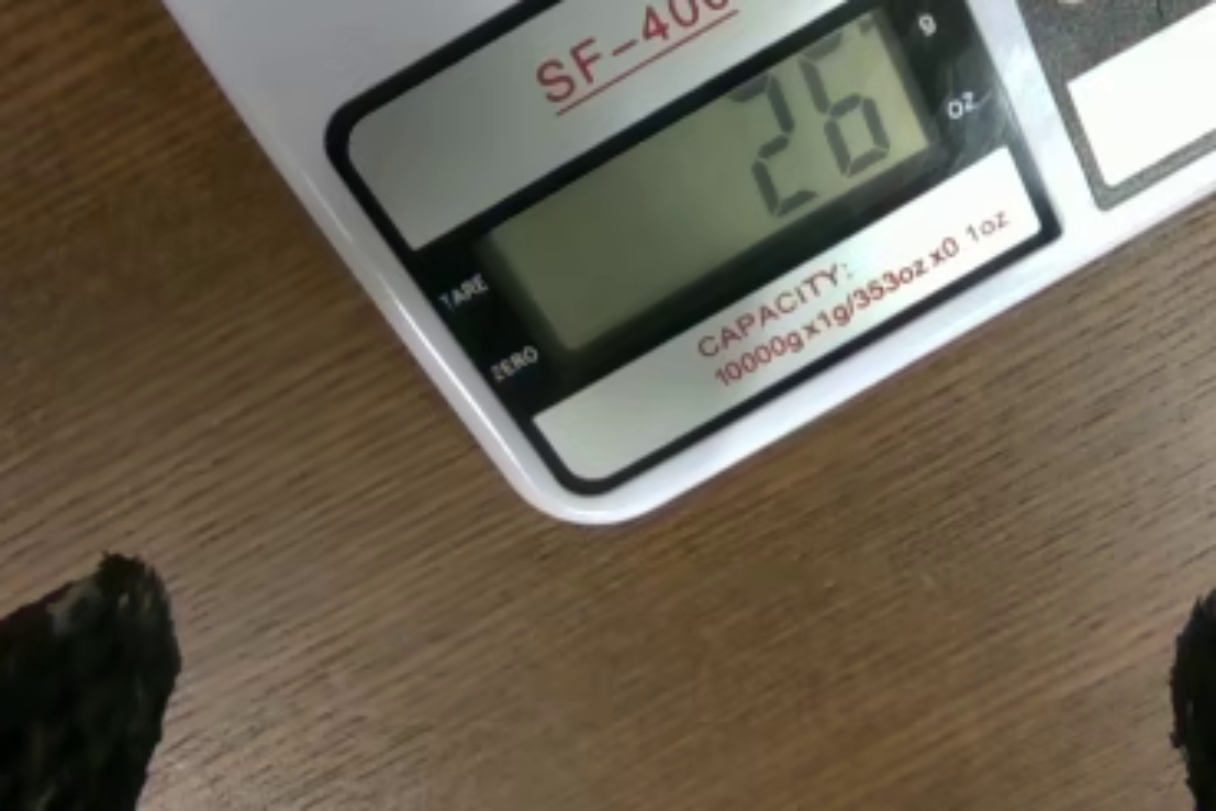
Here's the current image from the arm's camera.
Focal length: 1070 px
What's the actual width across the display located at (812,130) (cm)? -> 1.7 cm
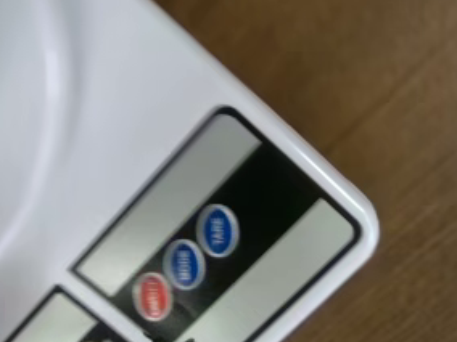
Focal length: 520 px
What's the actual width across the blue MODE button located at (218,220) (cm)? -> 1.2 cm
